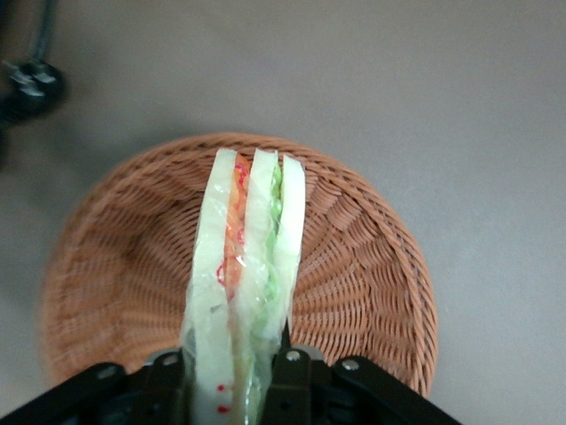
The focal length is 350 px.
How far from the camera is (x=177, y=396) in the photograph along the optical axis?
9.2 cm

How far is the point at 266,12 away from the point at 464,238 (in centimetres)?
25.0

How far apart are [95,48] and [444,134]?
30.1 centimetres

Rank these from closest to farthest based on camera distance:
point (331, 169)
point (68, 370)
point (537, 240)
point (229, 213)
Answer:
point (229, 213), point (331, 169), point (68, 370), point (537, 240)

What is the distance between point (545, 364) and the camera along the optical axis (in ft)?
0.974

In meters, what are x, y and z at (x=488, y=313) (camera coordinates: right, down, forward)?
(0.178, 0.087, 0.295)

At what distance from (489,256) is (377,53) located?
19.4cm

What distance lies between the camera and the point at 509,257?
0.291 meters

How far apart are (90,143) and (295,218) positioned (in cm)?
24.0

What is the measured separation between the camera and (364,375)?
104mm

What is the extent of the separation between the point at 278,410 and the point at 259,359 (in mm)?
35

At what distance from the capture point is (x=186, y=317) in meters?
0.121

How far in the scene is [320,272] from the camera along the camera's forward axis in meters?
0.283

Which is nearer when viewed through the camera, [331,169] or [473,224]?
[331,169]

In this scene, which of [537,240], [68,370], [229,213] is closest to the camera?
[229,213]

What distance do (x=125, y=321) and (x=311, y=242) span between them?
0.173 meters

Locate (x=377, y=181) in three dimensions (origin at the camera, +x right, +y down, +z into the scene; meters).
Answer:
(0.080, -0.026, 0.290)

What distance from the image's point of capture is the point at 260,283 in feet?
0.419

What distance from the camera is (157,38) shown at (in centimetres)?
28.8

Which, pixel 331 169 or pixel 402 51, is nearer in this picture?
pixel 331 169

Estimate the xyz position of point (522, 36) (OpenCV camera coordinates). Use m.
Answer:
(0.192, -0.141, 0.276)

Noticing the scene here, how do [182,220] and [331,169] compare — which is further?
[182,220]

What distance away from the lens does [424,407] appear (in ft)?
0.295
